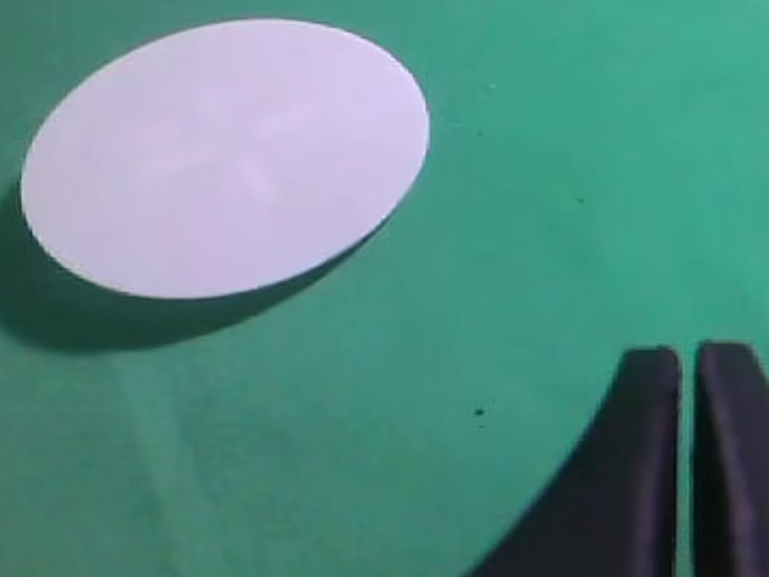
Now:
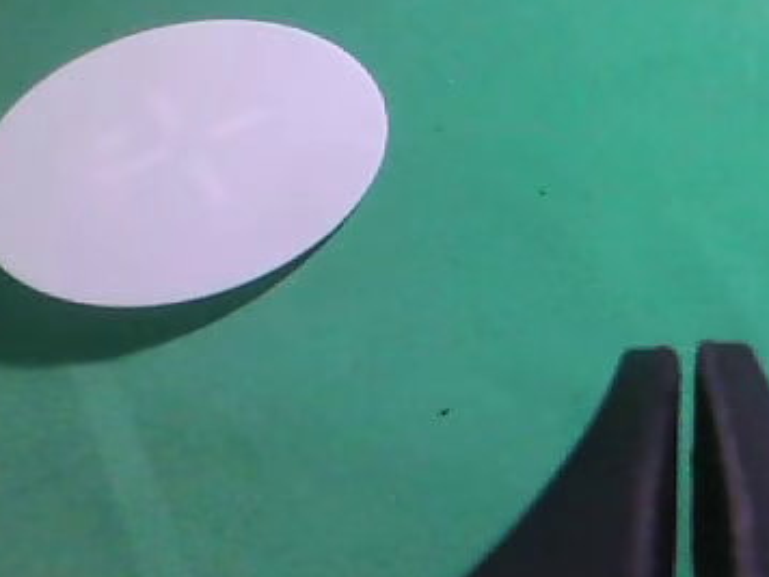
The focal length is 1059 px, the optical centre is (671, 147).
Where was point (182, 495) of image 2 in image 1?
[220, 485]
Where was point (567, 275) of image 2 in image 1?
[603, 282]
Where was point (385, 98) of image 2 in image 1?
[427, 101]
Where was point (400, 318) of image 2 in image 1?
[438, 319]
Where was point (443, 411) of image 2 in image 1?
[479, 411]
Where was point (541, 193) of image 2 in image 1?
[579, 200]
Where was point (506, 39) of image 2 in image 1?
[548, 47]
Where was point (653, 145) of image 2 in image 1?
[691, 157]
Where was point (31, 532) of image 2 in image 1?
[70, 516]
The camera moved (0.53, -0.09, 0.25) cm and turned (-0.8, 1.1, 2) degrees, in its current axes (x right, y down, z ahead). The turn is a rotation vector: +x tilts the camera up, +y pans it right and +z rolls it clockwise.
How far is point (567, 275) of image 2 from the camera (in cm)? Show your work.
Same point in image 1: (603, 282)
Lens distortion: small
Corrected for the turn = (603, 282) rotated by (0.8, -1.1, -2) degrees = (587, 270)
Disparity in x = 587 - 567 = 20 px
Pixels from centre = 587 - 671 = -84 px
Depth = (focal length * move right - pixels from centre * move ahead) / disparity = (1059 * 0.53 - (-84) * 0.25) / 20 = (561.27 - (-21)) / 20 = 582.27 / 20 = 29.1 cm
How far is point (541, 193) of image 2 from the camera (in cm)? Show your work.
Same point in image 1: (579, 200)
Lens distortion: small
Corrected for the turn = (579, 200) rotated by (0.8, -1.1, -2) degrees = (560, 189)
Disparity in x = 560 - 541 = 19 px
Pixels from centre = 560 - 671 = -111 px
Depth = (focal length * move right - pixels from centre * move ahead) / disparity = (1059 * 0.53 - (-111) * 0.25) / 19 = (561.27 - (-27.75)) / 19 = 589.02 / 19 = 31.0 cm
